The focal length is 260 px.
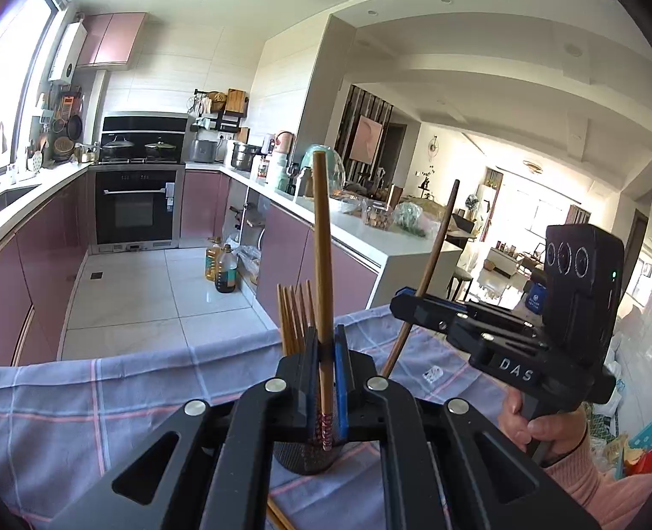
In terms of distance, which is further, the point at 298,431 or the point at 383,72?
the point at 383,72

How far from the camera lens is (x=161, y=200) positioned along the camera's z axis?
1.85 meters

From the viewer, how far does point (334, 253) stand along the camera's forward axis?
3.201ft

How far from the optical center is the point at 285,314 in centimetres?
24.9

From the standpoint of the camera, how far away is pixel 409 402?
6.8 cm

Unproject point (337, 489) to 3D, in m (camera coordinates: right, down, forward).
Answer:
(0.013, 0.256, 0.216)

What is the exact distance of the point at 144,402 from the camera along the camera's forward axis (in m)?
0.24

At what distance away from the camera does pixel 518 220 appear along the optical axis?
4554 mm

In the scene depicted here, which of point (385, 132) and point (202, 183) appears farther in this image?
point (385, 132)

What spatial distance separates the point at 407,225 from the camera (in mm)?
1173

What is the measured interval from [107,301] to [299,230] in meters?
1.37

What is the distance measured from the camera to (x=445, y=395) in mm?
391

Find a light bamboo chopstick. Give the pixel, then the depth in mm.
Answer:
(322, 264), 104 mm

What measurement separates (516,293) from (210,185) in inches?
183.27

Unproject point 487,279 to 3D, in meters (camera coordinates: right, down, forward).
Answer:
(2.700, 0.234, 3.777)

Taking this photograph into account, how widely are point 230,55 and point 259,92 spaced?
621 mm

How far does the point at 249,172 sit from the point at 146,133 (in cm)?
113.9

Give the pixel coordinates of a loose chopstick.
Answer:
(286,524)

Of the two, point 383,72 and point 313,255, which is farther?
point 383,72

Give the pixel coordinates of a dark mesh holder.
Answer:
(305, 460)
